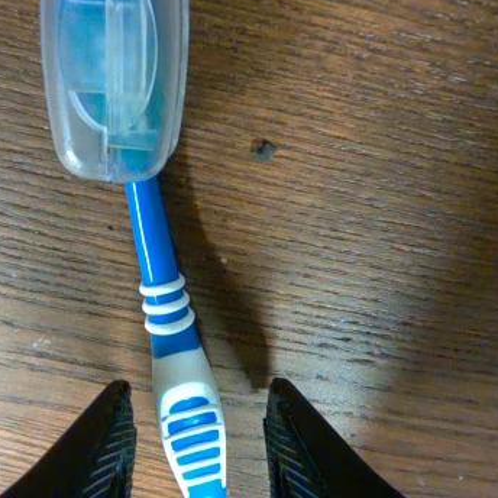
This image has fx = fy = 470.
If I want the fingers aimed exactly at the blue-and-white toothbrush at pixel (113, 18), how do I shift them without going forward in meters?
0.011 m to the left and 0.071 m up.
